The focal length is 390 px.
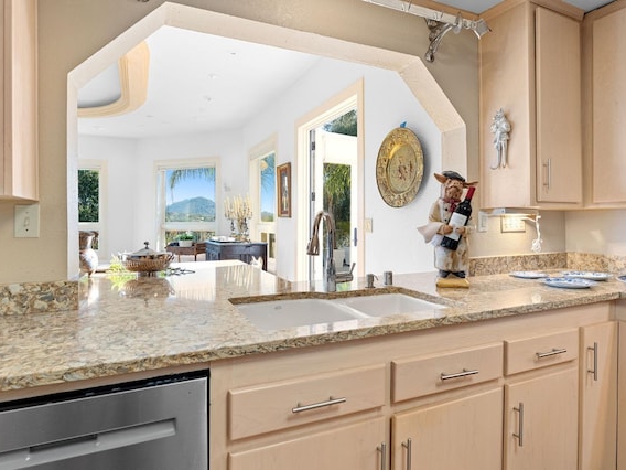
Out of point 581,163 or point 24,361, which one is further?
point 581,163

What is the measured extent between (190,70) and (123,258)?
2554 mm

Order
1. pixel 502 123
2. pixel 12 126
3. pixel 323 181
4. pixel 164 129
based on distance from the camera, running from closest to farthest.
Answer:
pixel 12 126 → pixel 502 123 → pixel 323 181 → pixel 164 129

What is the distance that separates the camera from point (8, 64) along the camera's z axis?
3.36ft

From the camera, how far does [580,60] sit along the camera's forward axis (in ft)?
6.74

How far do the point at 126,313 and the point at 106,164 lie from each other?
257 inches

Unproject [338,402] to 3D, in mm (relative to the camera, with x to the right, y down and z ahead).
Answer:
(70, 451, 1064)

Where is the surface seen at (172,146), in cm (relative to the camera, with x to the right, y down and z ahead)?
(-243, -153, 687)

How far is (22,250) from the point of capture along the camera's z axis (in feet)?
4.28

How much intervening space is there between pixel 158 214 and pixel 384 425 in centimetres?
654

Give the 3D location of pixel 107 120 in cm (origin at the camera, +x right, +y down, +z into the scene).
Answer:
(-294, -163, 570)

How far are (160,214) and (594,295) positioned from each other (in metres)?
6.63

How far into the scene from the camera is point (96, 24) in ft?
4.46

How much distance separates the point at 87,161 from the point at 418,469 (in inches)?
286

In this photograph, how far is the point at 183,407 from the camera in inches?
36.2

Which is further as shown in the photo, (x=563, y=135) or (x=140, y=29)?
(x=563, y=135)

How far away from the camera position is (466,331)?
1.30 metres

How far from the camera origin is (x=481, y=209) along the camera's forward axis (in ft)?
6.89

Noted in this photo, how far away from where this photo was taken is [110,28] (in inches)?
54.1

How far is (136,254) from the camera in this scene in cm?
202

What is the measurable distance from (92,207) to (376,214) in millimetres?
5961

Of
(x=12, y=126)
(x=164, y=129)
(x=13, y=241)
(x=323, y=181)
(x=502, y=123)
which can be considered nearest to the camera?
(x=12, y=126)

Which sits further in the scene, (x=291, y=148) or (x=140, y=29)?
(x=291, y=148)
